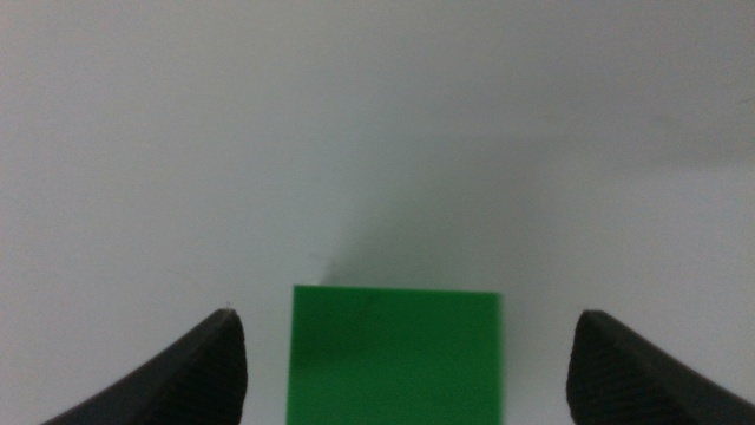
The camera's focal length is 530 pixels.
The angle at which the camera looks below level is 84°.
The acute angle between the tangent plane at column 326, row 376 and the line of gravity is 87°.
